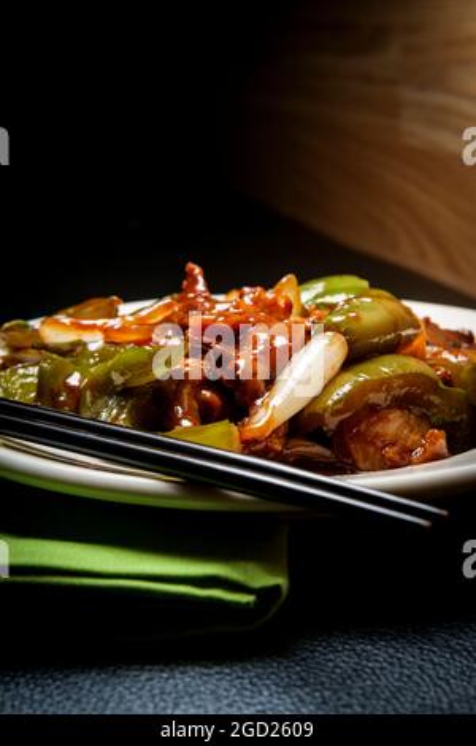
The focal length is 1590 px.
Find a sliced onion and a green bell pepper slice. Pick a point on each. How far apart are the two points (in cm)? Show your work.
Sliced onion: pixel (297, 384), depth ≈ 57.9 cm
Green bell pepper slice: pixel (373, 323), depth ≈ 60.8 cm
Offset across the image ≈ 3.8 cm
Depth offset = 60.8 - 57.9 = 2.9 cm
Straight-line distance = sqrt(offset across the image^2 + depth offset^2) = sqrt(3.8^2 + 2.9^2) = 4.8 cm
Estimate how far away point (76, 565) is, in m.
0.529
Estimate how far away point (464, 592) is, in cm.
54.3
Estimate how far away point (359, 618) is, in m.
0.531
